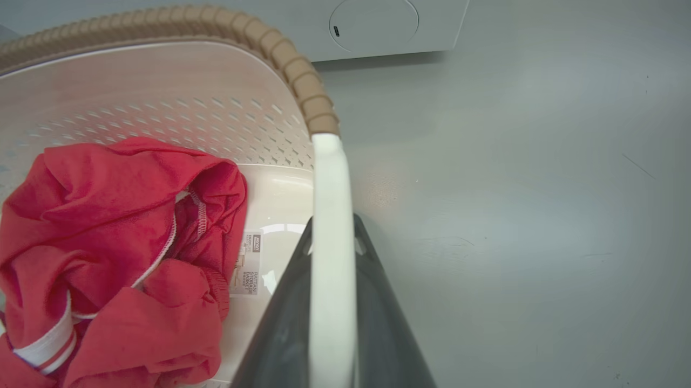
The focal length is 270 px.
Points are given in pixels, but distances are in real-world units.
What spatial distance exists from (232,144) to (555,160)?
29.0 centimetres

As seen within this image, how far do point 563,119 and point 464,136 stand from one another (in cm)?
9.5

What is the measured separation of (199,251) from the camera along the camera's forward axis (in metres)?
0.218

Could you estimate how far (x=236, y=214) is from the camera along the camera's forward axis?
0.782 feet

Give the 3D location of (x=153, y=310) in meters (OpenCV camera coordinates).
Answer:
(-0.112, 0.056, 0.152)

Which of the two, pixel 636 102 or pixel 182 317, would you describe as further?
pixel 636 102

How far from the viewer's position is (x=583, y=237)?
0.223 metres

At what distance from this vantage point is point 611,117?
0.784ft

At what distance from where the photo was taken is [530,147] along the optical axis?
25.0 centimetres

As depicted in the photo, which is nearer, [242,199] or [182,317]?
[182,317]

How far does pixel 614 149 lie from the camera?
23.3 centimetres

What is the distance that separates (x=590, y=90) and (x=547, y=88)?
0.144ft

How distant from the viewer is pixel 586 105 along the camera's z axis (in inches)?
9.70

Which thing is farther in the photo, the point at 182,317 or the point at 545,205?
the point at 545,205

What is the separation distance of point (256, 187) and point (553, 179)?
0.905 feet

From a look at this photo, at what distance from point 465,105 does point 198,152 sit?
0.818ft

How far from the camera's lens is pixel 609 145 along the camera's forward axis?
23.4cm

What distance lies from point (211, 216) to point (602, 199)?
34.5cm

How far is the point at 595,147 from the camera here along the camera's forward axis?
0.238 metres

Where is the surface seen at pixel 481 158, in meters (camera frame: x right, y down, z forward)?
(0.132, -0.056, 0.256)

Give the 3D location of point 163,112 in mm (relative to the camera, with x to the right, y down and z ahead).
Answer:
(-129, -73, 186)
